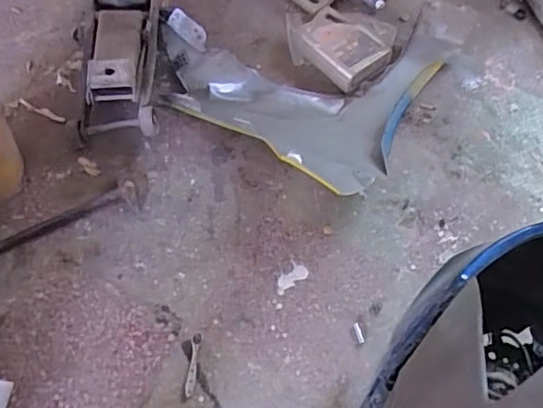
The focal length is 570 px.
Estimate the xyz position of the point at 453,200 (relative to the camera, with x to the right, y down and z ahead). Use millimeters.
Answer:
(528, -12, 1634)

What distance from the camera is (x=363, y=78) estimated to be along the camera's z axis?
1.804 m

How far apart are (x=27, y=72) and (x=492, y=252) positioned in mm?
1555

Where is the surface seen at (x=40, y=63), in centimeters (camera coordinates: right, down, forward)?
(-75.1, -45.7, 184.3)

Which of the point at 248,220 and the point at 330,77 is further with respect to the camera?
the point at 330,77

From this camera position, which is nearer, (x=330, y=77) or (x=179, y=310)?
(x=179, y=310)

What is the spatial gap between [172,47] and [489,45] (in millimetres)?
1087

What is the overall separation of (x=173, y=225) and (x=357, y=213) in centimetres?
51.2

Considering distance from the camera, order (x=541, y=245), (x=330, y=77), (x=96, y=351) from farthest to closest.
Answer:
1. (x=330, y=77)
2. (x=96, y=351)
3. (x=541, y=245)

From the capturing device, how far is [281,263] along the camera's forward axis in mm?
1507

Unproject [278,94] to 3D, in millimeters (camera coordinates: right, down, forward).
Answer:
(22, -340, 1746)

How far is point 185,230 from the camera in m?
1.535

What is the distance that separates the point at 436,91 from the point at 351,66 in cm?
31.3

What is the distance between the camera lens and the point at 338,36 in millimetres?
1807

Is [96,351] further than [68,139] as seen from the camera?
No

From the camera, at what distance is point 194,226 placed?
5.067ft

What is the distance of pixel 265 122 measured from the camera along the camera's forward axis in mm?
1757

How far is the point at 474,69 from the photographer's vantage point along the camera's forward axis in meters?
1.887

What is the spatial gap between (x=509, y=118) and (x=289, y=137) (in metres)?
0.714

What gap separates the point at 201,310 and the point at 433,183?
2.489ft

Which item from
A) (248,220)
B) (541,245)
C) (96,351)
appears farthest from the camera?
(248,220)

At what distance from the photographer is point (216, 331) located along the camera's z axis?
1406mm

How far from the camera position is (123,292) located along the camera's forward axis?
1.445m
